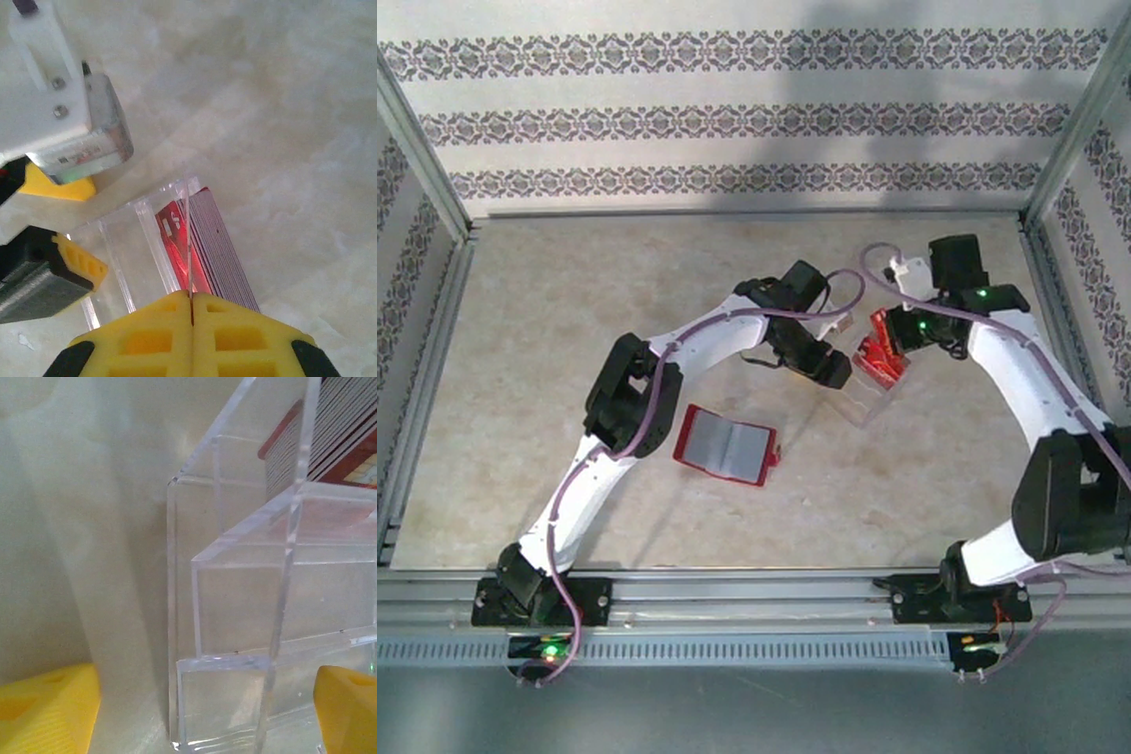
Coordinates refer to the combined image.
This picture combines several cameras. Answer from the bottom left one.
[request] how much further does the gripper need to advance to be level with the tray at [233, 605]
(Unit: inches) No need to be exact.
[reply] 1
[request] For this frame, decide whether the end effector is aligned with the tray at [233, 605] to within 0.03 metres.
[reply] Yes.
